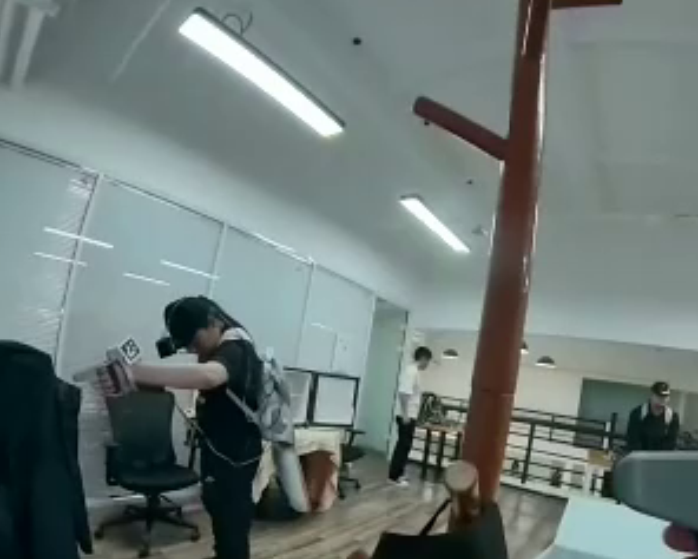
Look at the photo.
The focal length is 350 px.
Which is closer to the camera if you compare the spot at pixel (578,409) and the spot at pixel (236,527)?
spot at pixel (236,527)

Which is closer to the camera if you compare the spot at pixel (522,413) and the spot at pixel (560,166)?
spot at pixel (560,166)

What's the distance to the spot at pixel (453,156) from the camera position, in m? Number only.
3.87

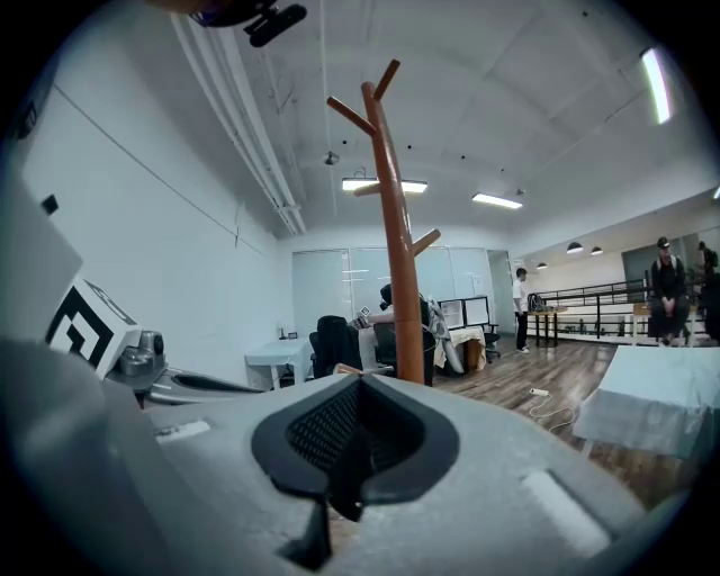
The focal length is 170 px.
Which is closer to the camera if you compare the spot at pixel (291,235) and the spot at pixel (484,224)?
spot at pixel (291,235)

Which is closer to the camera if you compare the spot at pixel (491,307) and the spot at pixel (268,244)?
spot at pixel (268,244)

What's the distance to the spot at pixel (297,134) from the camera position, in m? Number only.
1.85

